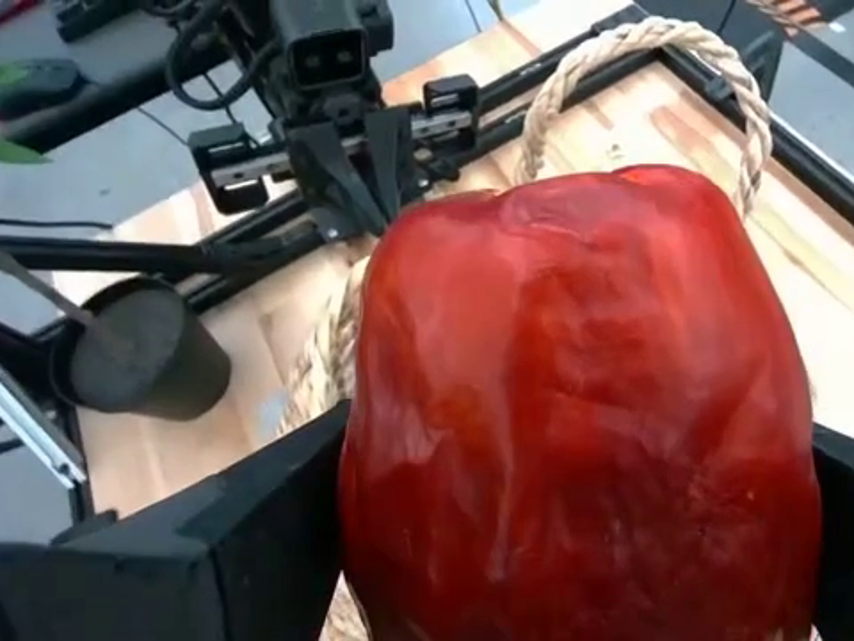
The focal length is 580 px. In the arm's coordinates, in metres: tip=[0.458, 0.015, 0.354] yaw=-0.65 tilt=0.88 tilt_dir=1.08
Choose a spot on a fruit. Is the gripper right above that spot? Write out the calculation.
Fruit: pixel (580, 497)
Where the gripper would land: (565, 420)
Error right in the picture ≈ 0.004 m
Error up in the picture ≈ -0.022 m
Picture right, in the arm's axes = (cos(yaw), sin(yaw)) = (cos(-0.65), sin(-0.65)) = (0.796, -0.605)
Picture up, in the arm's axes = (-sin(yaw), cos(yaw)) = (0.605, 0.796)
Move = error right * picture right + error up * picture up = 0.004 * (0.796, -0.605) + (-0.022) * (0.605, 0.796) = (-0.010, -0.020) m
New position = tip + move = (0.458, 0.015) + (-0.010, -0.020) = (0.448, -0.005) m
Length of the move = sqrt((-0.010)^2 + (-0.020)^2) = 0.022 m
Lined up (within 0.02 m)? 0.022 >= 0.02, so no
